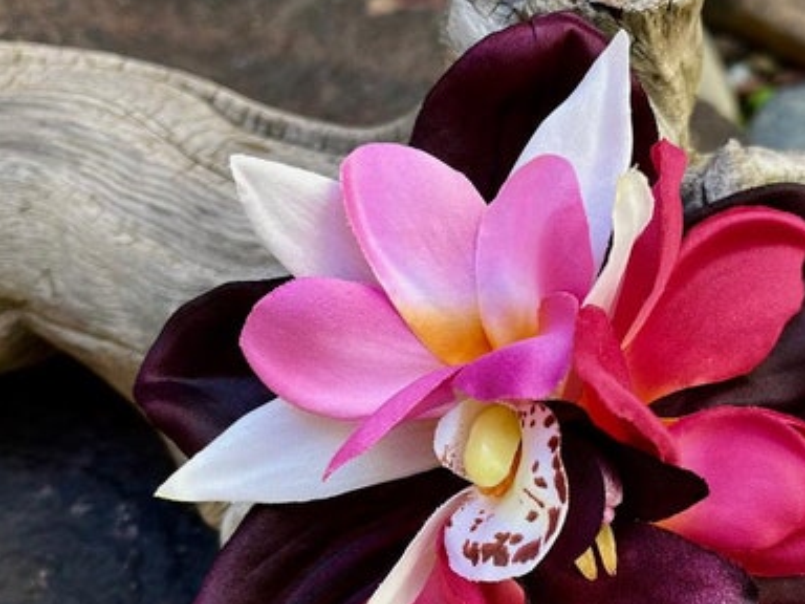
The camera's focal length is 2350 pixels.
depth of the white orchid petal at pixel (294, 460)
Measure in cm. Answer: 39.8 cm
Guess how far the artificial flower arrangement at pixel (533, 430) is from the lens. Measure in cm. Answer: 38.1 cm
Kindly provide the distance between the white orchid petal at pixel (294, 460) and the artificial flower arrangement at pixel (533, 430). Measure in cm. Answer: 4.5 cm
